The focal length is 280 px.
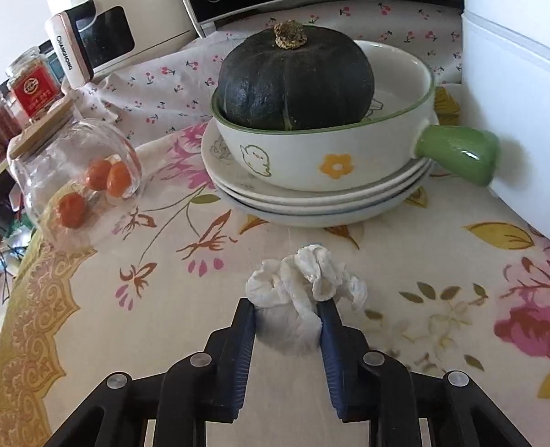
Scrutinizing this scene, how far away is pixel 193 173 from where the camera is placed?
0.863 feet

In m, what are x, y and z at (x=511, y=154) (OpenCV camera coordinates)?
(0.139, -0.043, 0.120)

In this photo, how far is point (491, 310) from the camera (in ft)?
0.382

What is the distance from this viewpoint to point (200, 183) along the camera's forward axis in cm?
25.0

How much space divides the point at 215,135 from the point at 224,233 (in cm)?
7.3

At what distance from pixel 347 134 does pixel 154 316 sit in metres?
0.163

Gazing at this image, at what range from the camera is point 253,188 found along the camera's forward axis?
163 mm

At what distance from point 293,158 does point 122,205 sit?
211 mm

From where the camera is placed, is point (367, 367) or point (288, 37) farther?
point (288, 37)

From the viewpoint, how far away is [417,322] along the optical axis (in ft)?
0.418

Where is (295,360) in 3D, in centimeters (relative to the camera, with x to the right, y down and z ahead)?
(1.0, 7.1, 13.4)

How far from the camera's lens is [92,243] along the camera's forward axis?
0.241m

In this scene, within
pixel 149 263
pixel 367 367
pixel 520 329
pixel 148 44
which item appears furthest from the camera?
pixel 148 44

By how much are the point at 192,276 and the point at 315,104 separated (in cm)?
13.4

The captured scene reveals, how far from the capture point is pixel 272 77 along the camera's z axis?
0.445 ft

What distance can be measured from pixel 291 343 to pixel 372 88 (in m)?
0.149

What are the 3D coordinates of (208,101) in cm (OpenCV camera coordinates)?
(-8.1, -14.7, 31.3)

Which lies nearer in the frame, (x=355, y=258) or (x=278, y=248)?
(x=355, y=258)

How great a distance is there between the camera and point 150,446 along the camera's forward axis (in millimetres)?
107

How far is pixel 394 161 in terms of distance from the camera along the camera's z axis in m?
0.138

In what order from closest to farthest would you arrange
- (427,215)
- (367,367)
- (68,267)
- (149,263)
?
(367,367)
(427,215)
(149,263)
(68,267)

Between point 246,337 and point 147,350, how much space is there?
0.341ft
